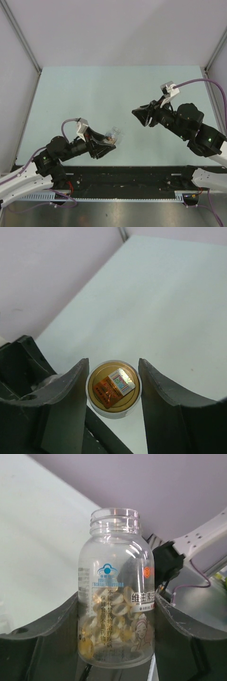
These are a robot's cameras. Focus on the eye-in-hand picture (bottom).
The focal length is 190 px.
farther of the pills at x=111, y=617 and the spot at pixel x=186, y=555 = The spot at pixel x=186, y=555.
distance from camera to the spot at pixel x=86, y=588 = 0.110 metres.
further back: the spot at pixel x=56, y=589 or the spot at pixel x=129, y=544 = The spot at pixel x=56, y=589.
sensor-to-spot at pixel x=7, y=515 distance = 0.488 metres.
